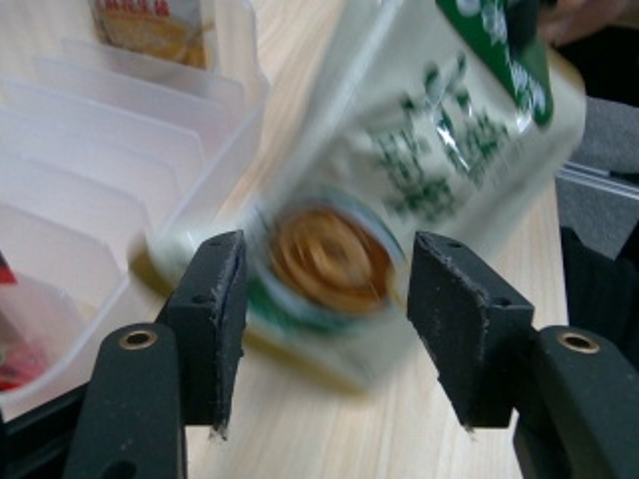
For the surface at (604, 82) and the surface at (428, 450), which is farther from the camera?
surface at (604, 82)
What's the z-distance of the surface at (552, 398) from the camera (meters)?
0.063
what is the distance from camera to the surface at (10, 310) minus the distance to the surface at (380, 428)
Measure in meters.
-0.054
